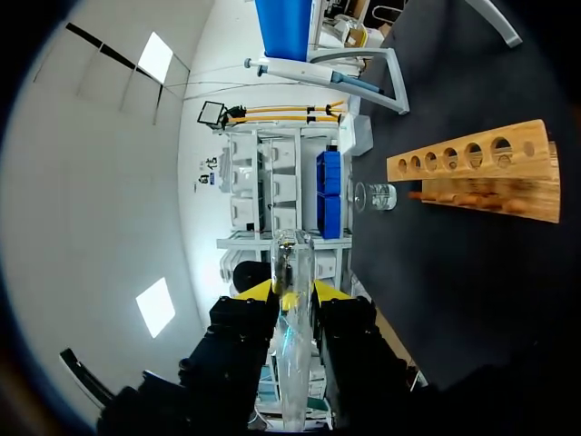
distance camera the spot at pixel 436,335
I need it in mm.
198 mm

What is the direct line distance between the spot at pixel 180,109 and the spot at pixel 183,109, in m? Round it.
0.07 m

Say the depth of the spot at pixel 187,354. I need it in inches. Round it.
80 in

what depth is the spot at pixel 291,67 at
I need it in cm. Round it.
23 cm

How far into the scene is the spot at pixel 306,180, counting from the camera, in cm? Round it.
236 cm

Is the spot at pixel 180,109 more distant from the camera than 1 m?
yes

